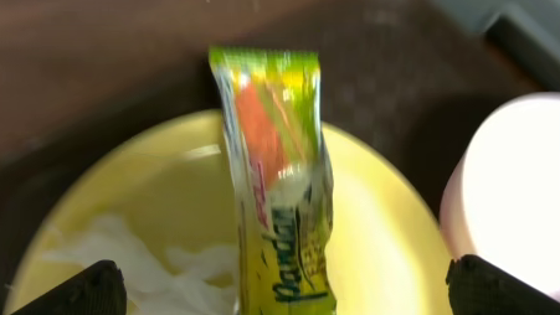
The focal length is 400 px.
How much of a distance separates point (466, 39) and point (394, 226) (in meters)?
0.15

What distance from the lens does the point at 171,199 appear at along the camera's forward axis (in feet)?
0.63

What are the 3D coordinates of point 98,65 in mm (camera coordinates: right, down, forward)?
(-101, -51, 222)

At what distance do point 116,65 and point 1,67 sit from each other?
2.32 inches

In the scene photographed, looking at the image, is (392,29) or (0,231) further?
(392,29)

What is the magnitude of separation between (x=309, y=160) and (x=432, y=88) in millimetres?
110

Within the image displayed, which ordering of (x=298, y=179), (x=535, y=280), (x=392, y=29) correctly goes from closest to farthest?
1. (x=298, y=179)
2. (x=535, y=280)
3. (x=392, y=29)

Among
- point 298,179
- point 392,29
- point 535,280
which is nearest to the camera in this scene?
point 298,179

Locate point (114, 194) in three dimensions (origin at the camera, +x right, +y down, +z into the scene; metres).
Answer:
(-0.074, 0.016, 0.181)

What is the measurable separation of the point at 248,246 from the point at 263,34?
13.4 cm

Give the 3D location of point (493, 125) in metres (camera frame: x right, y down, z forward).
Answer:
(0.104, -0.015, 0.194)

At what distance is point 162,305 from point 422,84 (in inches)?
7.41

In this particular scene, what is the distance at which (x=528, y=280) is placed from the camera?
7.86 inches

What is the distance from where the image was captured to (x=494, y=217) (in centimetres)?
20.8

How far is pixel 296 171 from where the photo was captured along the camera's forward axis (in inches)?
7.05

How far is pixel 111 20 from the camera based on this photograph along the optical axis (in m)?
0.23

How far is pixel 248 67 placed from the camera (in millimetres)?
186

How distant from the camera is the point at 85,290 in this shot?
79mm

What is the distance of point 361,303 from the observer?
18.5cm

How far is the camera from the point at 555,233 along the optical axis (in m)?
0.21

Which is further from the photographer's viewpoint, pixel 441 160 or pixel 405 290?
pixel 441 160

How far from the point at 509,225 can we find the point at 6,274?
239 mm
